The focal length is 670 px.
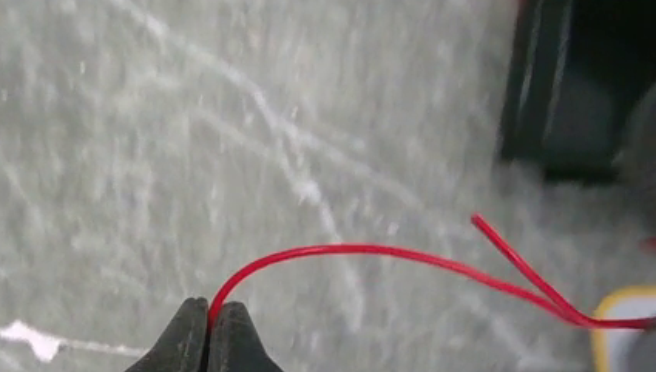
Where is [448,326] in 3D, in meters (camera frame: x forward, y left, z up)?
(0.443, -0.077, -0.092)

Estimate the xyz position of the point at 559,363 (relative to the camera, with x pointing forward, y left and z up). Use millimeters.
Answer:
(477, -158, -123)

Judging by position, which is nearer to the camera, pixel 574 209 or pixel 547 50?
pixel 547 50

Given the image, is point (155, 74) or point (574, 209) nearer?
point (155, 74)

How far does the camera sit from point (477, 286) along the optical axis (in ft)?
1.494

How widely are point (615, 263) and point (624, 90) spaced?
0.410 feet

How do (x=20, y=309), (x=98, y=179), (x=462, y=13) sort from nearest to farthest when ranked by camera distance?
(x=20, y=309)
(x=98, y=179)
(x=462, y=13)

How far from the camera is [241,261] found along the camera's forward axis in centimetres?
39.0

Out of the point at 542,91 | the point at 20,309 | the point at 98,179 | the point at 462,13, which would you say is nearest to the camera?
the point at 20,309

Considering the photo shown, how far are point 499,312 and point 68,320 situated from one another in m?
0.279

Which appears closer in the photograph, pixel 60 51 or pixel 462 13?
pixel 60 51

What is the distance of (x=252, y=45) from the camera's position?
0.404 meters

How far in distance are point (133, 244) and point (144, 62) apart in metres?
0.104

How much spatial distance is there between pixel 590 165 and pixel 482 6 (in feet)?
0.437

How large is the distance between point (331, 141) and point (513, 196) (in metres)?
0.138

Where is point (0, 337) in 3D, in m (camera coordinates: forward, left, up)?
(0.332, 0.174, -0.080)

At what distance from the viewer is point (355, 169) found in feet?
1.396

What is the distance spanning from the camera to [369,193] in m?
0.428

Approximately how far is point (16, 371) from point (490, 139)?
33.0 cm

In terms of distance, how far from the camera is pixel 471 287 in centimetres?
45.3

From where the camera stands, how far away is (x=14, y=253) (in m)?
0.339

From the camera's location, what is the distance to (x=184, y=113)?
384 mm

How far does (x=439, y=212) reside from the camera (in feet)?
1.469
